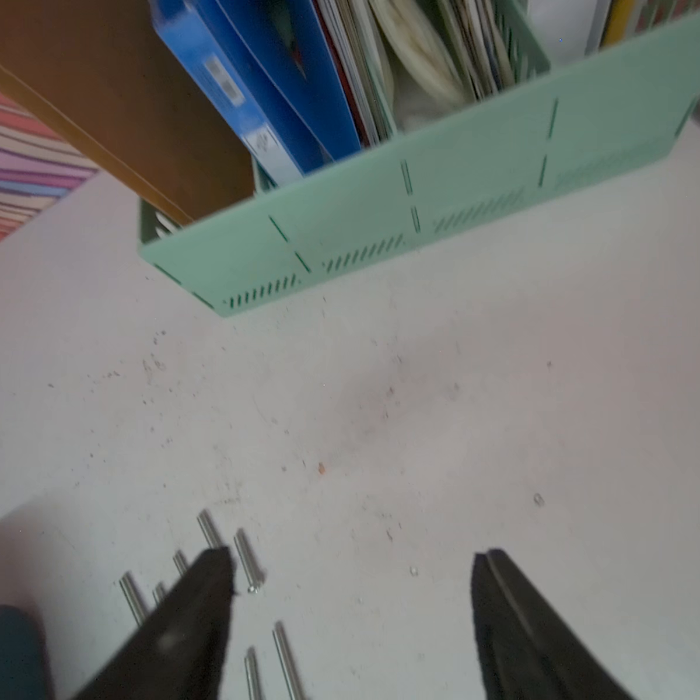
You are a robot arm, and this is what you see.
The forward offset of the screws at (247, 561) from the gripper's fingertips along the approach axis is ten centimetres.
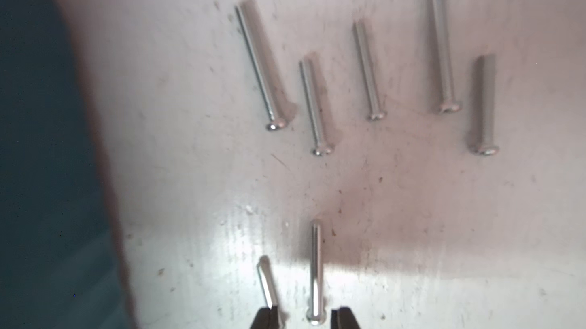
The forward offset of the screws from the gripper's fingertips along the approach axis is four centimetres.
